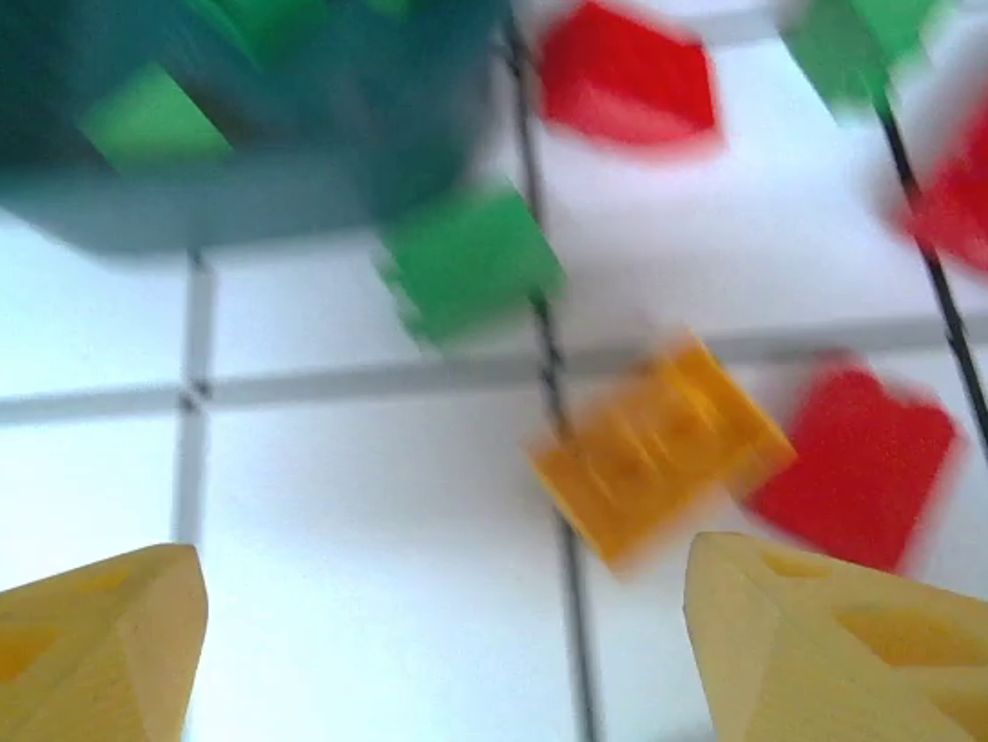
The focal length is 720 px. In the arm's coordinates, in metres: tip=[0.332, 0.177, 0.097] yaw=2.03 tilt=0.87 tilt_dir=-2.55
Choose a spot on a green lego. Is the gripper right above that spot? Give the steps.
Green lego: pixel (472, 256)
Spot straight below the gripper: (499, 594)
Offset right in the picture: about -0.001 m
Offset up in the picture: about 0.082 m
Picture right, in the arm's axes = (cos(yaw), sin(yaw)) = (cos(2.03), sin(2.03)) = (-0.443, 0.896)
Picture up, in the arm's axes = (-sin(yaw), cos(yaw)) = (-0.896, -0.443)
Move = offset right * picture right + offset up * picture up = -0.001 * (-0.443, 0.896) + 0.082 * (-0.896, -0.443) = (-0.073, -0.037) m
Goal = tip + move = (0.332, 0.177) + (-0.073, -0.037) = (0.259, 0.140) m
Length of the move = sqrt((-0.073)^2 + (-0.037)^2) = 0.082 m
Lined up (within 0.02 m)? 0.082 >= 0.02, so no
